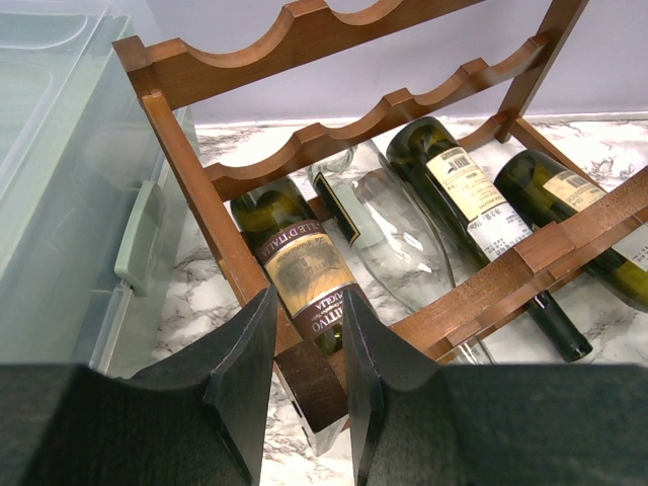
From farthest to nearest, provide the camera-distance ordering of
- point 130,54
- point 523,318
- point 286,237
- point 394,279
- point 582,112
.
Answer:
point 582,112, point 523,318, point 394,279, point 286,237, point 130,54

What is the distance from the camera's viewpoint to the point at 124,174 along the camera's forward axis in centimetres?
32.4

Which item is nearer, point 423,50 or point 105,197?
point 105,197

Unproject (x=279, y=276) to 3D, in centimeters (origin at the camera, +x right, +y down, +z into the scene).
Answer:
(-4.3, 2.7, 36.4)

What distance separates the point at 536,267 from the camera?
0.161 meters

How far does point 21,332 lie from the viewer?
0.234 metres

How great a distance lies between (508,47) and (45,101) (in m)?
0.504

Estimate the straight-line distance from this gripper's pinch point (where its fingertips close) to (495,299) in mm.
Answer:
82

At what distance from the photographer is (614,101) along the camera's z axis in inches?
22.61

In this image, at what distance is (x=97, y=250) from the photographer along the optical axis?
0.299 meters

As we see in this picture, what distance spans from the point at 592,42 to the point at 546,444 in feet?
2.075

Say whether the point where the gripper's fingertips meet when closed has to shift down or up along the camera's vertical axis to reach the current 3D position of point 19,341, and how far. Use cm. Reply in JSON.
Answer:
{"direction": "down", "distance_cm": 3.7}

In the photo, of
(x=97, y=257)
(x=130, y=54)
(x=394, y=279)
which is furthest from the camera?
(x=394, y=279)

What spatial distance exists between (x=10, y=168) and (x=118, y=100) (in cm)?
10.4

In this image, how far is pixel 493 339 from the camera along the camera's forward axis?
41.4 centimetres

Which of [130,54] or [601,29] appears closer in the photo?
[130,54]

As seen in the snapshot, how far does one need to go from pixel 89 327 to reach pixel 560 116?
0.642 meters

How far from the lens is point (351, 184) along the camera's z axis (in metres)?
0.413

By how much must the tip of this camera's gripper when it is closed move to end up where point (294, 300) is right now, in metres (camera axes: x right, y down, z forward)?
(-0.023, 0.028, 0.204)

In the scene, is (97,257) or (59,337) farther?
(97,257)

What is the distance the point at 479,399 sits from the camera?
0.032m

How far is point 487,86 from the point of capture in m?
0.427

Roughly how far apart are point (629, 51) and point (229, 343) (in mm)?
654

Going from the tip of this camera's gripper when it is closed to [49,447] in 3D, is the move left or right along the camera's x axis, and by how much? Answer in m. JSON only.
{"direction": "left", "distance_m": 0.017}

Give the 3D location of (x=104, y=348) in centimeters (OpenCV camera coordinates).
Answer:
(-16.4, 7.5, 29.1)

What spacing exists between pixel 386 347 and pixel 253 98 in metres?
0.516

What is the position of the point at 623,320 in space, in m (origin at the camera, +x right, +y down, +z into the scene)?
(0.322, 0.079, 0.426)
